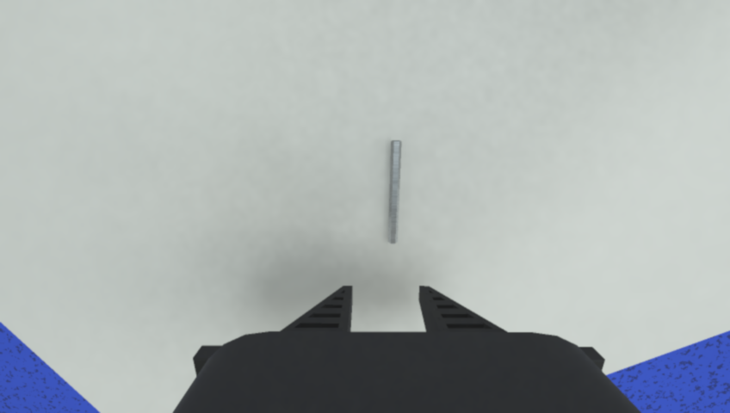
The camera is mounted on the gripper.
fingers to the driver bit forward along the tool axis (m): 0.03
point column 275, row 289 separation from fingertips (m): 0.09
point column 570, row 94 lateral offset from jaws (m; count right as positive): 0.10
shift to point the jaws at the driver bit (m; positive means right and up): (0.01, 0.04)
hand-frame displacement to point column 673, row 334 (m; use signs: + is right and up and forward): (0.19, -0.05, 0.04)
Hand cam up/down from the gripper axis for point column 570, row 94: up
